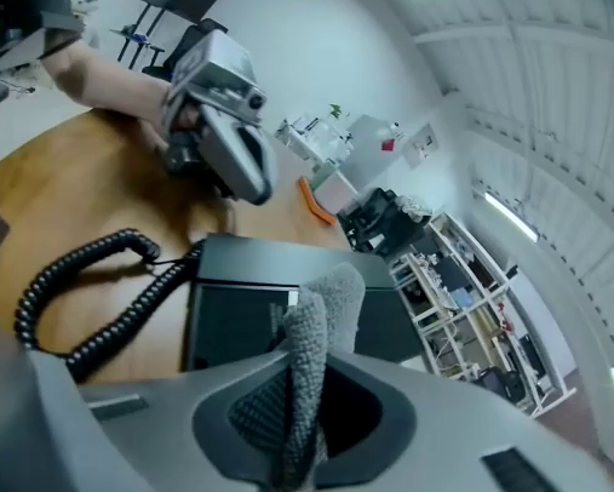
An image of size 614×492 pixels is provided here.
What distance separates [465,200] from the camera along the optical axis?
283.9 centimetres

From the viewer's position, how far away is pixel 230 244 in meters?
0.137

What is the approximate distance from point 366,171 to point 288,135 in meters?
1.159

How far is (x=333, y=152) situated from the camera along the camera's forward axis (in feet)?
4.427

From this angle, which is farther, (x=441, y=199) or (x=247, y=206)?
(x=441, y=199)

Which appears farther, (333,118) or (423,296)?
(423,296)

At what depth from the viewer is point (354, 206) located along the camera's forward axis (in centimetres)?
255.7

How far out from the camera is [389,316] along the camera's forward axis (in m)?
0.147

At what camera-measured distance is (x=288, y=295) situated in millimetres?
127

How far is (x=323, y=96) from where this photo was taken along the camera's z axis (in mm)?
1757

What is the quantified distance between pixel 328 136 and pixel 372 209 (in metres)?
1.308

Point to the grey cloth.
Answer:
[314,342]

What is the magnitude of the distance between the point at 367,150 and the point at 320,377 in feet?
7.431

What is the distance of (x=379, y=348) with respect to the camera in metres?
0.125

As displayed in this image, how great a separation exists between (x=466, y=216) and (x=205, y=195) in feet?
14.981

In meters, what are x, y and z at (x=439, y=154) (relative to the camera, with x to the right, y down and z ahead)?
(1.995, -1.416, 2.259)

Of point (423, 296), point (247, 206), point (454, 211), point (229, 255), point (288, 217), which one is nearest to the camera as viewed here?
point (229, 255)

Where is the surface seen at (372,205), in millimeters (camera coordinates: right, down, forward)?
(895, -563, 2397)
